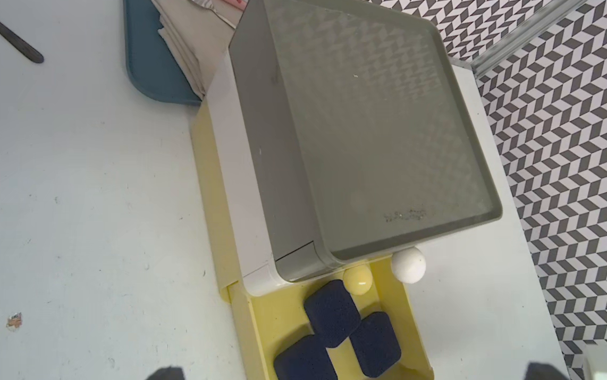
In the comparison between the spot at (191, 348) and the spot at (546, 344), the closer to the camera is the spot at (191, 348).
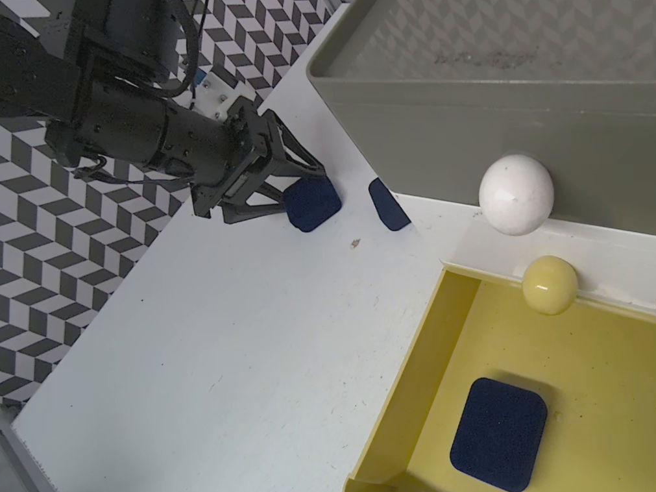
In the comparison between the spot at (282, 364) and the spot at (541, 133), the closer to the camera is the spot at (541, 133).
